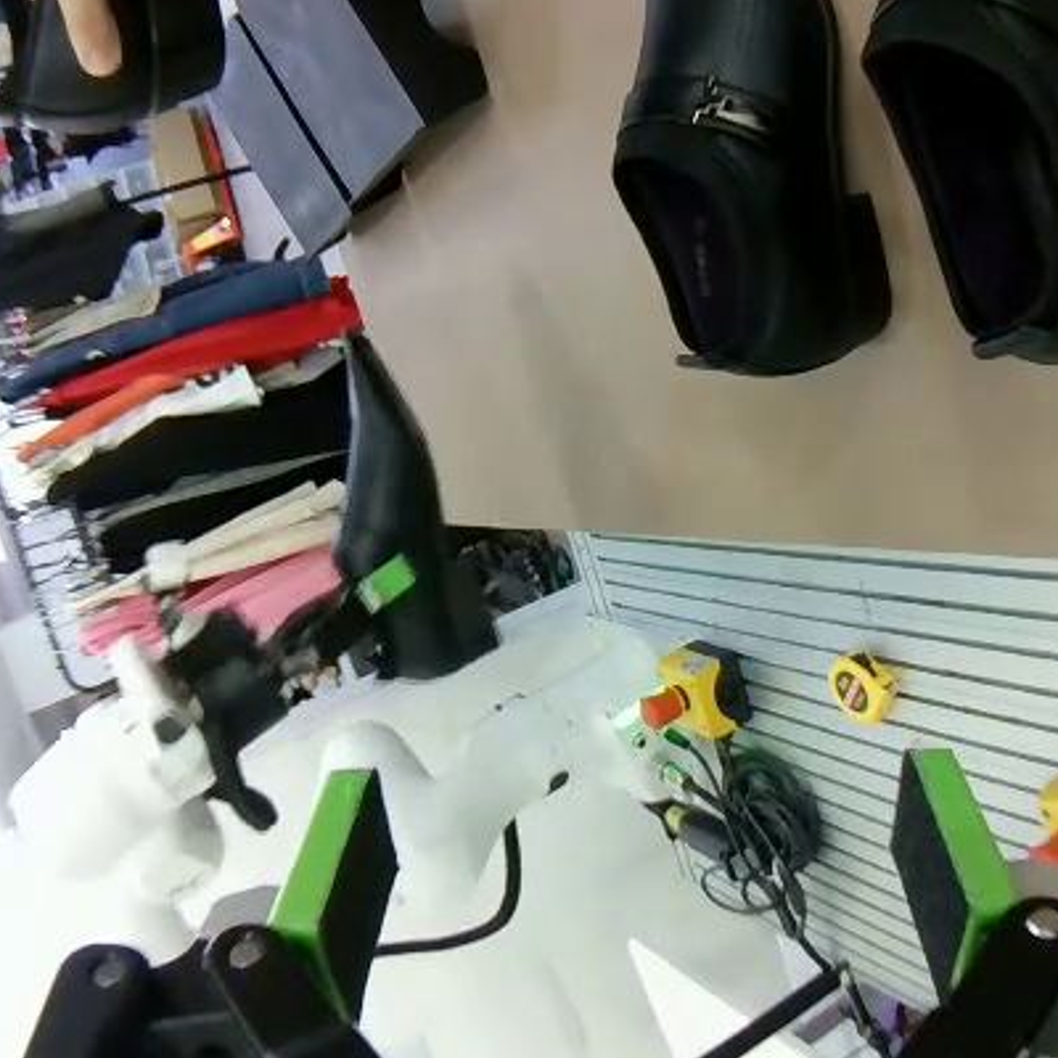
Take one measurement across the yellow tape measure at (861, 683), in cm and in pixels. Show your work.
True size ~ 5.8 cm
Endpoints: (838, 661), (887, 709)
Size in the image = sqrt((887 - 838)**2 + (709 - 661)**2) = 69 px
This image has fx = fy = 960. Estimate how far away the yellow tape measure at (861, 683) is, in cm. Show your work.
Depth = focal length * true size / size in the image = 960 * 5.8 / 69 = 80.7 cm
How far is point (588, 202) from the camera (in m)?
0.638
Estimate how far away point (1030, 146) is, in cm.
32.0
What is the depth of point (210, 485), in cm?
185.0
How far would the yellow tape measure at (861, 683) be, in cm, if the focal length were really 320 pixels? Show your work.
Depth = focal length * true size / size in the image = 320 * 5.8 / 69 = 26.9 cm
